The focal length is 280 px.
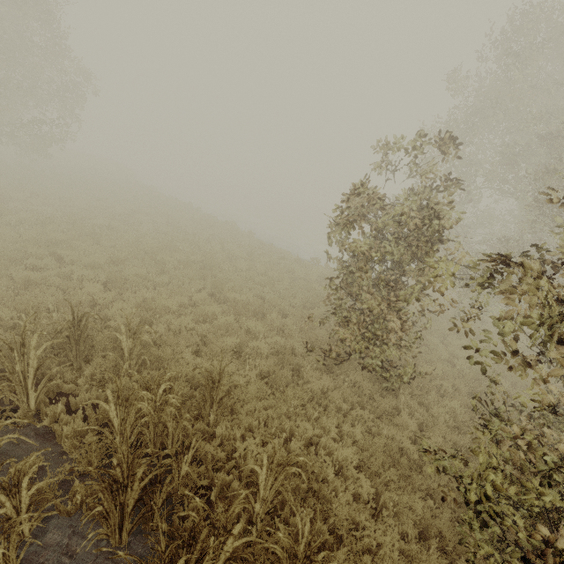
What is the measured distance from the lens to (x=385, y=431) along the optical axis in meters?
6.05

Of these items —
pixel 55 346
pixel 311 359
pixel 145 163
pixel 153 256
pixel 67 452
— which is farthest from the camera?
pixel 145 163

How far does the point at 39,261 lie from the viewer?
880cm

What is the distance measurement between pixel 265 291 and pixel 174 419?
276 inches

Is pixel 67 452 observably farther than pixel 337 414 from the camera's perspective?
No

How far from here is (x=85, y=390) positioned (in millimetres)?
5586

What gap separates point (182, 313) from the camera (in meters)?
8.67

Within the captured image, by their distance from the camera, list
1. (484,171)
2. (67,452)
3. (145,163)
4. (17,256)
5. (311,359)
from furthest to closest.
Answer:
1. (145,163)
2. (484,171)
3. (17,256)
4. (311,359)
5. (67,452)

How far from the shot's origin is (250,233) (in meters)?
19.4

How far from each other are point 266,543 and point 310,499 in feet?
6.32

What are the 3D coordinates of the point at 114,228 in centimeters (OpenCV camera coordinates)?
(-820, -261, 1378)

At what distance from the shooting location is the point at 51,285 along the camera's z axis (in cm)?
835

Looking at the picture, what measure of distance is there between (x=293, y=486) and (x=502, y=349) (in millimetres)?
11497

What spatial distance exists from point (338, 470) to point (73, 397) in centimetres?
508

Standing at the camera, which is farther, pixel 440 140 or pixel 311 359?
pixel 311 359

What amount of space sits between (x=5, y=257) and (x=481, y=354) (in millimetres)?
12425

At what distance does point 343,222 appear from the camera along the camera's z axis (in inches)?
208

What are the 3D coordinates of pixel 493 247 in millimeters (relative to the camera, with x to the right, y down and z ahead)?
(11109, -1825, 14781)

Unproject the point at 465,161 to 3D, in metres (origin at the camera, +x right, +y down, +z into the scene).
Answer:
(9.88, -6.47, 15.16)

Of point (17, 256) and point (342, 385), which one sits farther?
point (17, 256)

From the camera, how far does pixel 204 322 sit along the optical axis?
8.70 meters

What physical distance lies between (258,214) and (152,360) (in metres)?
28.5
